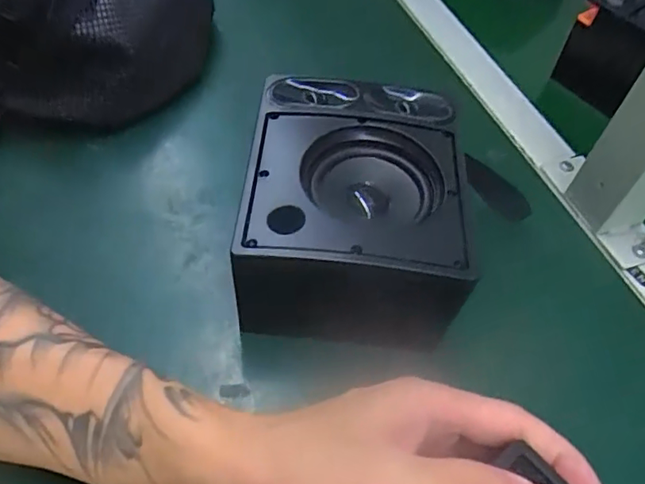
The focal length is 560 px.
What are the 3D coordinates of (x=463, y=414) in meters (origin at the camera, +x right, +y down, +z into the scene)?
(0.057, 0.069, 0.223)

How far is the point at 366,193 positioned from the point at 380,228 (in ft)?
0.10

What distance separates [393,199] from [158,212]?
162mm

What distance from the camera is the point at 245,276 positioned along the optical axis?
274mm

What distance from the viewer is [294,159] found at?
30.2 cm

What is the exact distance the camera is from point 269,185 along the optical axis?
0.959 ft

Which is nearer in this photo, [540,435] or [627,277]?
[540,435]

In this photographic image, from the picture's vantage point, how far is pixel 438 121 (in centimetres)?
32.7

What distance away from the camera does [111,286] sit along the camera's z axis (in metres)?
0.36

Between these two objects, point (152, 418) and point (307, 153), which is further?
point (307, 153)

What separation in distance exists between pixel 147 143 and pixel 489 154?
0.26 m

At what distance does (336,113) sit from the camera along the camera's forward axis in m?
0.32

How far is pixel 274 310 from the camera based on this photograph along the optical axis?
0.30 meters

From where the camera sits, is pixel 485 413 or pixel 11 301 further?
pixel 11 301

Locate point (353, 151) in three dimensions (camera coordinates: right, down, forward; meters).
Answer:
(0.018, -0.053, 0.323)

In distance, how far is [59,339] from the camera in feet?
0.81

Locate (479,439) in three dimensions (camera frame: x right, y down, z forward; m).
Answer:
(0.063, 0.080, 0.224)

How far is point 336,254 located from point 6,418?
6.37 inches

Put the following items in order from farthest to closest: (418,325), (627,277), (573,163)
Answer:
1. (573,163)
2. (627,277)
3. (418,325)

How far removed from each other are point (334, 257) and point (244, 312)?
69 millimetres

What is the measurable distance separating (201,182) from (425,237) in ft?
0.58

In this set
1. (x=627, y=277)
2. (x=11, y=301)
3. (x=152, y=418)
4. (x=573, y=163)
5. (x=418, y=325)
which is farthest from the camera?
(x=573, y=163)

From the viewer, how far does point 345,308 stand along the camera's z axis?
295 mm
